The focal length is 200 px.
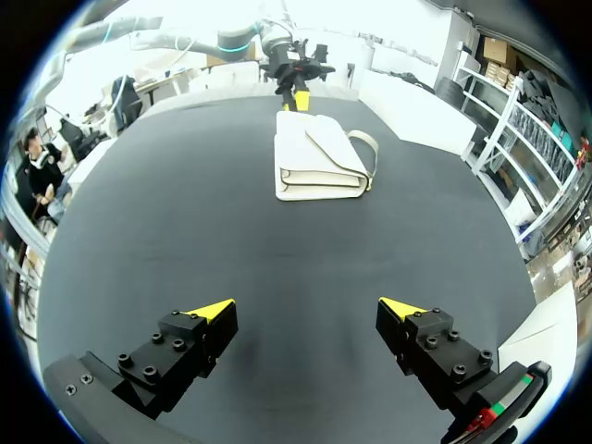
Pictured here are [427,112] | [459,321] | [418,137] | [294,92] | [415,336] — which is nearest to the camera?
[415,336]

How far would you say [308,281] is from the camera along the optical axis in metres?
0.219

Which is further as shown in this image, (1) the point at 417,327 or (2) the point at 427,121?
(2) the point at 427,121

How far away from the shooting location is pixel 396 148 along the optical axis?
434 mm

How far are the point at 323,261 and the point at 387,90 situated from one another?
0.589 meters

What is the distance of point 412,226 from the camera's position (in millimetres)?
285

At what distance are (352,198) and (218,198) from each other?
0.211 m

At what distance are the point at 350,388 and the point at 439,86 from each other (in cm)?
338.4

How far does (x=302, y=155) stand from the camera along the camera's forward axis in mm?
261

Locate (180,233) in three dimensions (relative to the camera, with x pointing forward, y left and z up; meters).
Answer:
(0.236, 0.175, -0.006)

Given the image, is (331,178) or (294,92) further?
(294,92)

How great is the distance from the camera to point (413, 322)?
0.071 metres

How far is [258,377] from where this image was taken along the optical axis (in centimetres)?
15.1

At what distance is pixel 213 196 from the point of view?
0.279 meters

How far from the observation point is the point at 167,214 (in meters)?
0.251

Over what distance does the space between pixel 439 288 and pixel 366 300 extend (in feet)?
0.402

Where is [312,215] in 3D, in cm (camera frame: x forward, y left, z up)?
(27.6, -0.9, 2.0)

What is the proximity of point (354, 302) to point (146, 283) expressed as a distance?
0.868 ft

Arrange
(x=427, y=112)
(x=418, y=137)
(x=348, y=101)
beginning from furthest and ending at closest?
(x=348, y=101), (x=418, y=137), (x=427, y=112)

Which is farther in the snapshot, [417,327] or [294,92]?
[294,92]

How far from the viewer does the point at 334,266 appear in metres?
0.233

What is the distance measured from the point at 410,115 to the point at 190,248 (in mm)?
585

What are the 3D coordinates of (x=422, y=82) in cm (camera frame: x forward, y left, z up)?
(119.9, -109.5, 137.5)
